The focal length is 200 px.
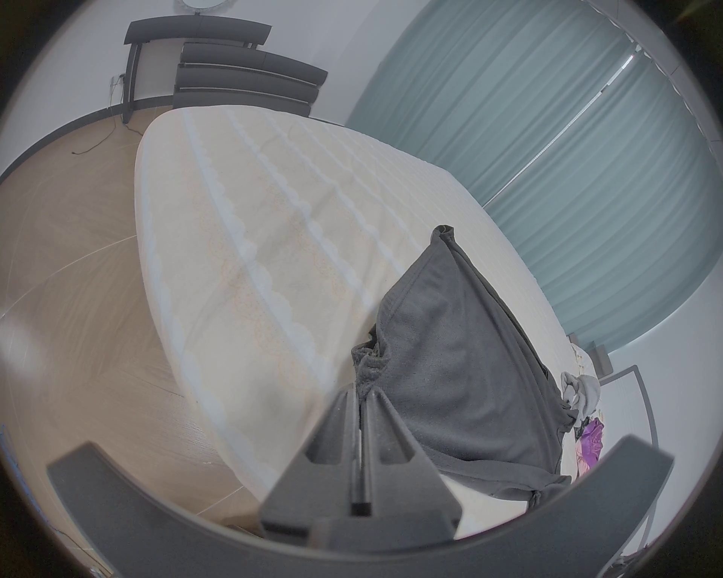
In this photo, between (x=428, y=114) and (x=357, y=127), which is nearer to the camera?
(x=428, y=114)

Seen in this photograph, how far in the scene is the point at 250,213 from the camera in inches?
6.50

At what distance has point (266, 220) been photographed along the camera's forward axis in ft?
0.562

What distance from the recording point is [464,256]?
32.2 cm

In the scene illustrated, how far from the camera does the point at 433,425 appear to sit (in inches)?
5.41

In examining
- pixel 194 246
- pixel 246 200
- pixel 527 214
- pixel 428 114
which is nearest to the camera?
pixel 194 246

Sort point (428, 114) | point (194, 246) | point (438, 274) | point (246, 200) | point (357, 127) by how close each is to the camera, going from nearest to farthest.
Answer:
point (194, 246) < point (246, 200) < point (438, 274) < point (428, 114) < point (357, 127)

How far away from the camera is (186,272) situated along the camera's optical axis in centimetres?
11.6

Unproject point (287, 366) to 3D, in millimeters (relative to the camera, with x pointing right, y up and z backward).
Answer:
(-50, -53, -123)

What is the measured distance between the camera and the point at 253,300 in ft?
0.436

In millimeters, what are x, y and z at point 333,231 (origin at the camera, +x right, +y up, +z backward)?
(-31, 64, -212)

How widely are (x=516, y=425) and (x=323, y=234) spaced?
1.130ft

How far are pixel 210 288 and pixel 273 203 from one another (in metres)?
0.113

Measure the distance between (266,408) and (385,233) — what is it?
241 mm

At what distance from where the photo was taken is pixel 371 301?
19.0 cm

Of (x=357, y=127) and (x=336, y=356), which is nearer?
(x=336, y=356)

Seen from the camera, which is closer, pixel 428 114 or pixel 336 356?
pixel 336 356

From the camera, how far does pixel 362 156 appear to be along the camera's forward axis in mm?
402

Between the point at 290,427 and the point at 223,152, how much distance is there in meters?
0.306

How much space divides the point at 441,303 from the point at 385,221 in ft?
0.480

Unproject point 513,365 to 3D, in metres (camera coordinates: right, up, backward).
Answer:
(0.240, -0.120, -0.248)

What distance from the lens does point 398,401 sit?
0.438ft

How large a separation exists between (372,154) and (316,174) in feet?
0.930
